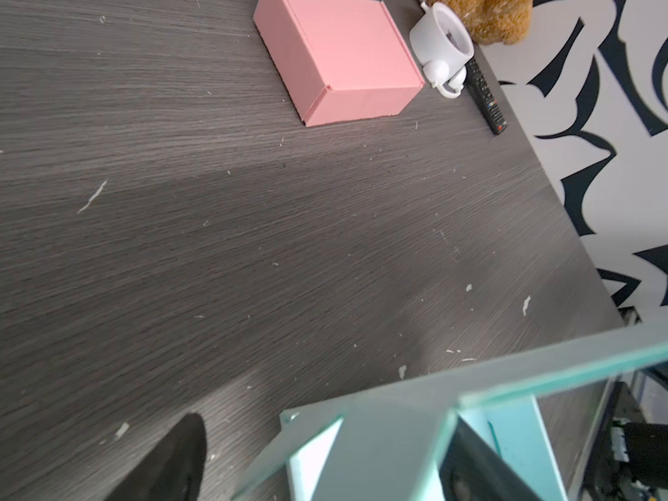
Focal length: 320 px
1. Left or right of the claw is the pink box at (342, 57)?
Right.
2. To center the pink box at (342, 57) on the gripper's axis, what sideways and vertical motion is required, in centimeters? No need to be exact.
Right by 2 centimeters, then up by 11 centimeters.
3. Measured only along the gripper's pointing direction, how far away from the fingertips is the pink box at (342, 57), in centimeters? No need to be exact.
Roughly 25 centimeters.
